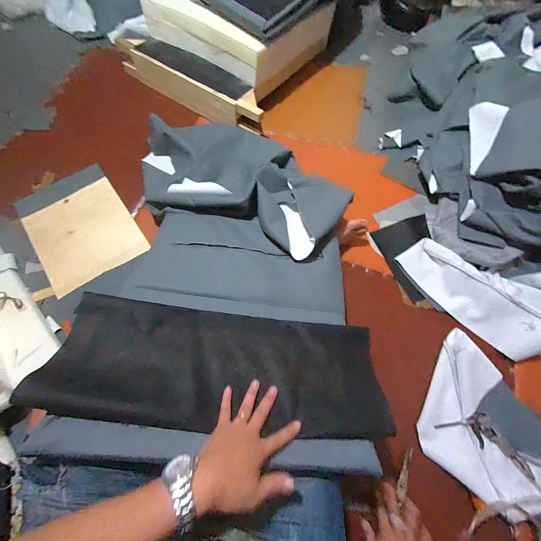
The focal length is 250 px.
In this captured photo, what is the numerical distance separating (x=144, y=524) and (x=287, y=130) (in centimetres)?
114.9

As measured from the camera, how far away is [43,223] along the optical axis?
0.80m

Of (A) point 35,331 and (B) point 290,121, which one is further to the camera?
(B) point 290,121

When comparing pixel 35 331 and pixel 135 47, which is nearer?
pixel 35 331

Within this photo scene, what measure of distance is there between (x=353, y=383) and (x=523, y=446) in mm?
497

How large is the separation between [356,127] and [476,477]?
115.7 cm

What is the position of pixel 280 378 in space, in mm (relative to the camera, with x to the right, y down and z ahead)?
(20, 212, 481)

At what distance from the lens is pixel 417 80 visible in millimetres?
958

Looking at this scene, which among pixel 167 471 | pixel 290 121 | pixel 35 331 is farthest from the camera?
pixel 290 121

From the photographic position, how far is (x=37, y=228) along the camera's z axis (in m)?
0.79

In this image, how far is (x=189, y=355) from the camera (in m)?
0.49

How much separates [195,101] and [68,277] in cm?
89.6

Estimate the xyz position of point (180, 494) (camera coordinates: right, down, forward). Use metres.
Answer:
(-0.107, 0.267, 0.292)

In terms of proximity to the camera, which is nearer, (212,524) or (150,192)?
(212,524)

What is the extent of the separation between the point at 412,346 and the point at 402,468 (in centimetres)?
29.6

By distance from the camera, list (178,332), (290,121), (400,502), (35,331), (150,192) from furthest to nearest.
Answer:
(290,121)
(150,192)
(35,331)
(400,502)
(178,332)

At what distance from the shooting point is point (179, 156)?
0.87 m

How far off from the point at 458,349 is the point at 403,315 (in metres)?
0.15

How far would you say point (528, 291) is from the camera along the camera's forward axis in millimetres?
666

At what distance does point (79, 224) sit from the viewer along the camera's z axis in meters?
0.82

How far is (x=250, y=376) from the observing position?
467mm

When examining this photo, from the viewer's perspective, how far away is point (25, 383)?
0.38 metres

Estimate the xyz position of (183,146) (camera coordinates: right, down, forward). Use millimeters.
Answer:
(-298, -425, 838)
